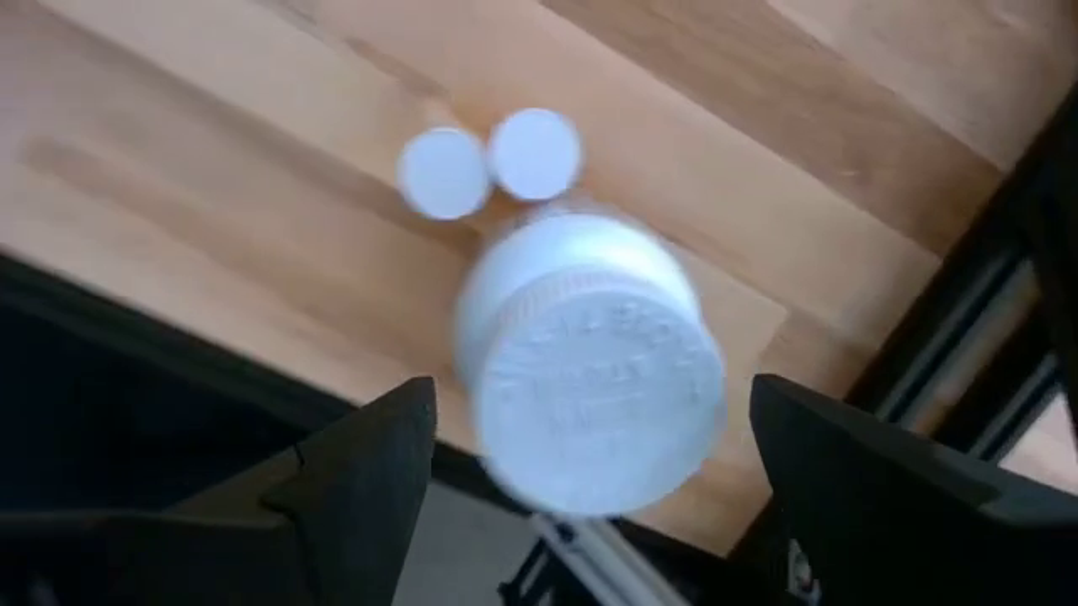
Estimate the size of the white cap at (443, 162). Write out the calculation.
Physical span ≈ 2.6 cm
Edge pixels: (443, 128), (443, 219)
Span in pixels = 219 − 128 = 91 px
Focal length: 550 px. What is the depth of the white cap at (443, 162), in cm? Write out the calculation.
Depth = focal length × physical span / span in pixels = 550 × 2.6 / 91 = 15.7 cm
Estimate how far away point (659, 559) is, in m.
0.284
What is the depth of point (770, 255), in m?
0.236
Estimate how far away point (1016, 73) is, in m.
0.218
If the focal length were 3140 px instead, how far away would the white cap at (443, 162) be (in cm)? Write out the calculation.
Depth = focal length × physical span / span in pixels = 3140 × 2.6 / 91 = 89.7 cm
